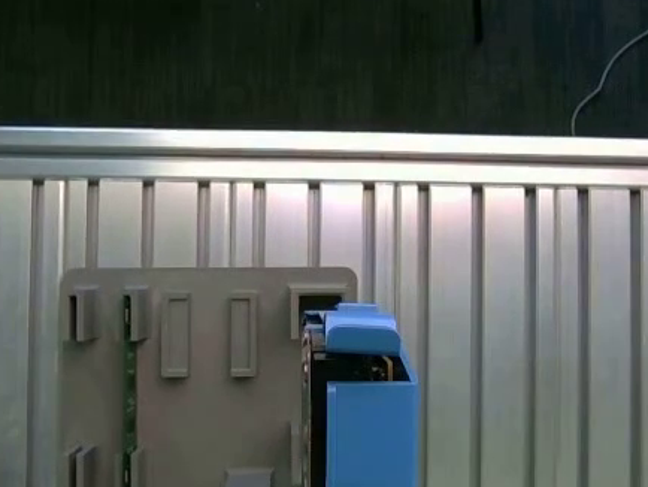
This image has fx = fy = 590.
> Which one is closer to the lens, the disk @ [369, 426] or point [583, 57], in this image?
The disk @ [369, 426]
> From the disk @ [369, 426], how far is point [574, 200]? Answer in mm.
372mm
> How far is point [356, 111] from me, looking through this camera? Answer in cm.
124.8cm
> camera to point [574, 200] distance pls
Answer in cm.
43.8cm
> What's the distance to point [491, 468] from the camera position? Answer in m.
0.421m
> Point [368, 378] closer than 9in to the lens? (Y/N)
Y
